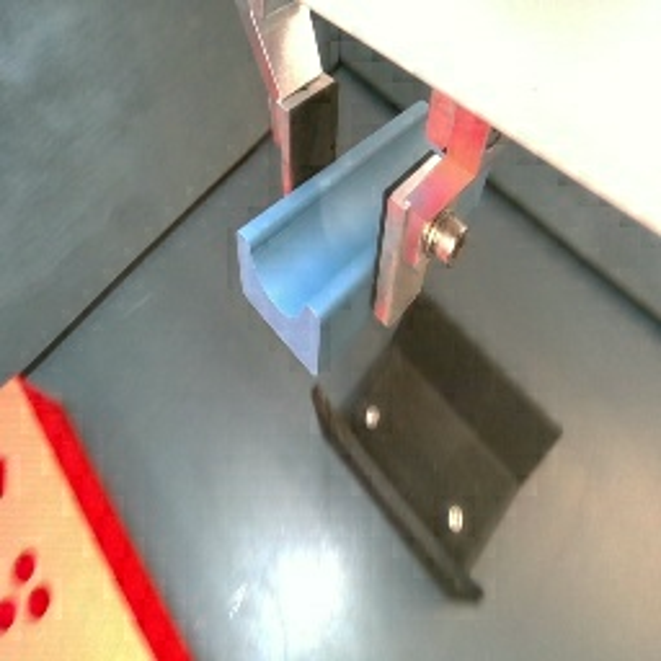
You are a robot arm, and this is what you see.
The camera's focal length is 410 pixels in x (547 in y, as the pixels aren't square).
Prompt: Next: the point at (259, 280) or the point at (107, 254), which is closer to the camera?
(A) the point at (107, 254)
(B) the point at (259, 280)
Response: (B)

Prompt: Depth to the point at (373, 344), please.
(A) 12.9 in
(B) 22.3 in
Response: (A)

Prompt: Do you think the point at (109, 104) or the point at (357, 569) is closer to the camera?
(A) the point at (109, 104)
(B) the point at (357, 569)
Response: (B)

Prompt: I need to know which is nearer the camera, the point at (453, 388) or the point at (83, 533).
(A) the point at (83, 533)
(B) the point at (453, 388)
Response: (A)

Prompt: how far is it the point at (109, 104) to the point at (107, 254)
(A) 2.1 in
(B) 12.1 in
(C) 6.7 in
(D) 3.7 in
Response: (D)

